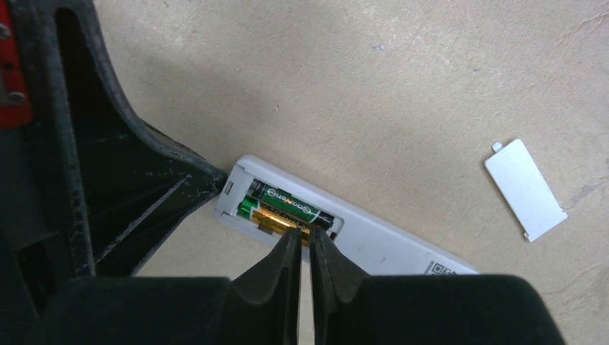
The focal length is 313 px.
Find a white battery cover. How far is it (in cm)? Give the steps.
Pixel: (524, 188)
Endpoints: (504, 198), (542, 175)
Size in the image = sqrt((542 - 504)^2 + (198 - 175)^2) = 44 px
True size ≈ 2.5 cm
Distance = focal length * true size / size in the image = 313 * 2.5 / 44 = 17.8 cm
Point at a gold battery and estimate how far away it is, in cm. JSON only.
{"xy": [287, 216], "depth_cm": 15.6}
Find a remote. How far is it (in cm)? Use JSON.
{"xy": [402, 248], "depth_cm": 16.3}
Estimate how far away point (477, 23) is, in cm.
16.1
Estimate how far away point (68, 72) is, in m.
0.06
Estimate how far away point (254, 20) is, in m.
0.15
